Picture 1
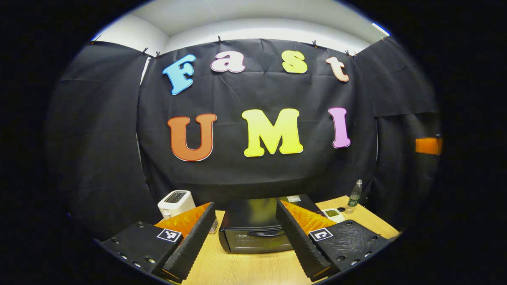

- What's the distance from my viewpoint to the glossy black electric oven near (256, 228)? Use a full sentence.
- In camera coordinates, the glossy black electric oven near (256, 228) has a depth of 0.270 meters.
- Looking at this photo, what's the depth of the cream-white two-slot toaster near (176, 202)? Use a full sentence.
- The estimated depth of the cream-white two-slot toaster near (176, 202) from the camera is 0.427 meters.
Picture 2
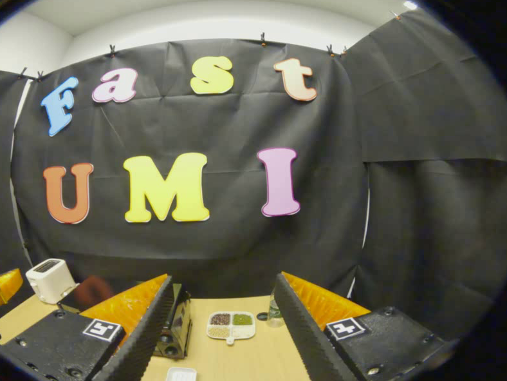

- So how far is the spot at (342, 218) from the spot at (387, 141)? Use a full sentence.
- The actual distance between the spot at (342, 218) and the spot at (387, 141) is close to 0.432 meters.
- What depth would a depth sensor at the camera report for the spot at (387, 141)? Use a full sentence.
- Looking through the camera, the spot at (387, 141) is about 0.716 meters away.
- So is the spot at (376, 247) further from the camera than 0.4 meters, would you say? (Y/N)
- Y.
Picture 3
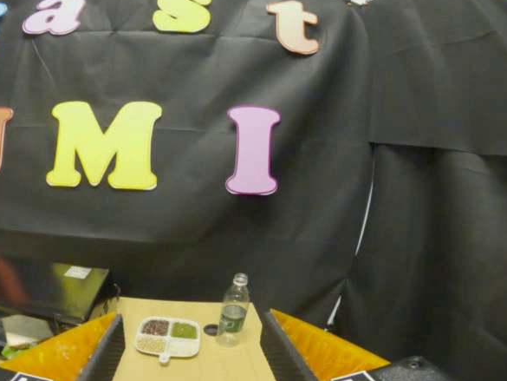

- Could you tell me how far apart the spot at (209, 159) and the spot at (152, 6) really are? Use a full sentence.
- From the spot at (209, 159) to the spot at (152, 6) it is 0.640 meters.
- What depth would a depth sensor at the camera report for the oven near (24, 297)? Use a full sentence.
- In camera coordinates, the oven near (24, 297) has a depth of 0.335 meters.
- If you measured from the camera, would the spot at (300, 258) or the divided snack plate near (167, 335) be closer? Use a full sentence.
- The spot at (300, 258) and the divided snack plate near (167, 335) differ in depth, and the closer of them is the divided snack plate near (167, 335).
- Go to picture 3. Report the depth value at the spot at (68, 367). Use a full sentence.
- The spot at (68, 367) is at a depth of 0.067 meters.
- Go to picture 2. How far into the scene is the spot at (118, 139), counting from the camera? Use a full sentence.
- The z-distance from the camera to the spot at (118, 139) is 0.706 meters.
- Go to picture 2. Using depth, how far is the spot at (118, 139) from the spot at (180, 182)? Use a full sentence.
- The Euclidean distance from the spot at (118, 139) to the spot at (180, 182) measures 0.349 meters.
